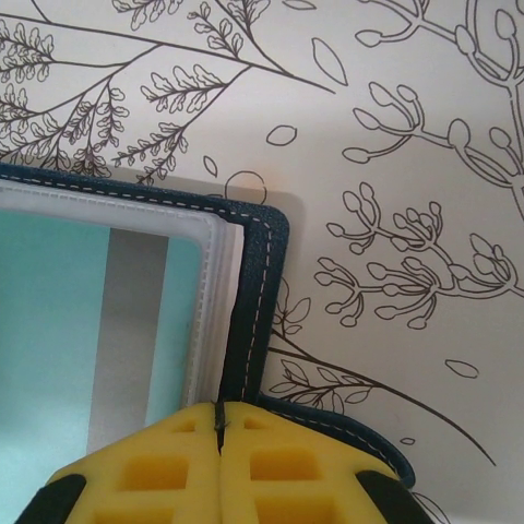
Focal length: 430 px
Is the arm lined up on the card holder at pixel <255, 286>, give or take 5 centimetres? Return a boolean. true
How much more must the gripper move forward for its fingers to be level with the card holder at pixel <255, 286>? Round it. about 1 centimetre
